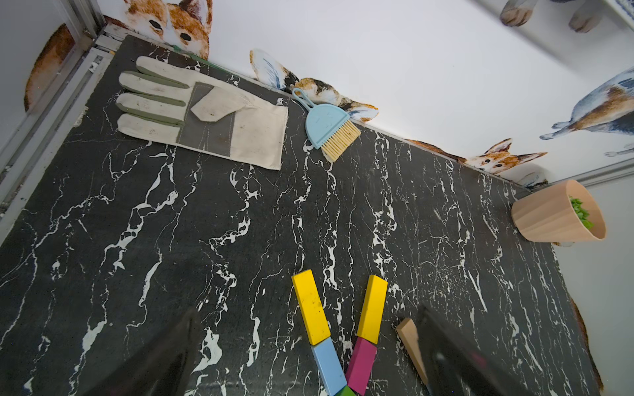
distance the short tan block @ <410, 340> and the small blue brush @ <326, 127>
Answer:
0.379 m
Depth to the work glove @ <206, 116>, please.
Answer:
0.357 m
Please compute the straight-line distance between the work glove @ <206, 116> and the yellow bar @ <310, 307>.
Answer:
0.318 m
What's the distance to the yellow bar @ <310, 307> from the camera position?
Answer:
0.316 m
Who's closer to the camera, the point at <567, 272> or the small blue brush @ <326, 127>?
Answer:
the small blue brush @ <326, 127>
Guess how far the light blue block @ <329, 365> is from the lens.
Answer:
0.299 m
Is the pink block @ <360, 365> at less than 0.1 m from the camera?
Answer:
no
